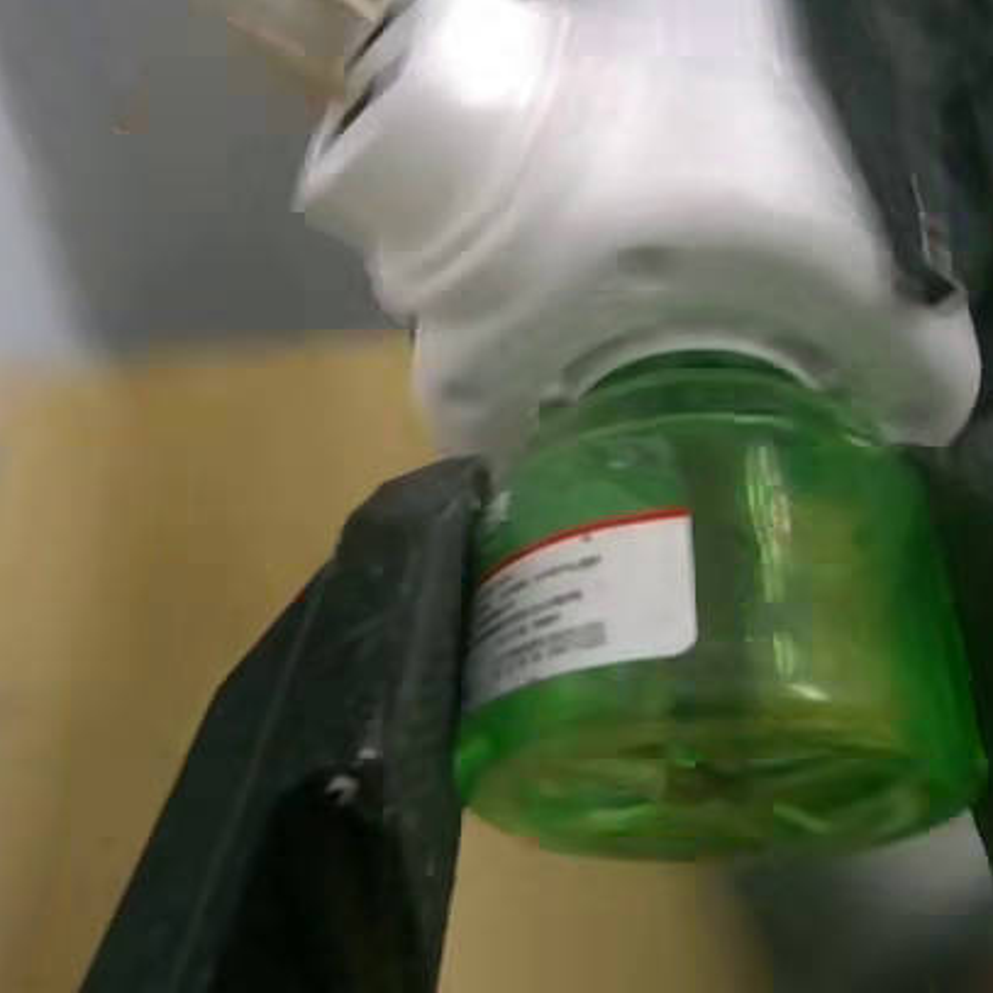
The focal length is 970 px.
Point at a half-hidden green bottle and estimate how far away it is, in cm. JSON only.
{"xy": [718, 662], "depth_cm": 6.5}
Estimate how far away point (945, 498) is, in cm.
7.9
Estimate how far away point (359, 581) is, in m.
0.070
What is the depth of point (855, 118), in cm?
8.7
